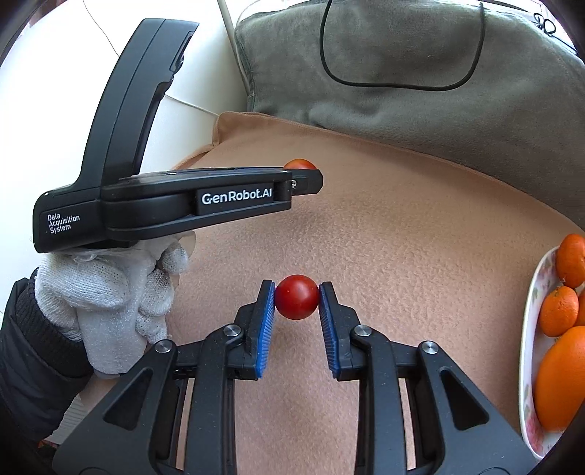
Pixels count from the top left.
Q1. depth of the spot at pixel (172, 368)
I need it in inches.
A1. 2.2

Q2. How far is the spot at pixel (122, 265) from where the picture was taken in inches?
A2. 3.2

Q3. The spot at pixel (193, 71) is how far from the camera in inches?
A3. 10.1

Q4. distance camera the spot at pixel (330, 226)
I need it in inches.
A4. 7.4

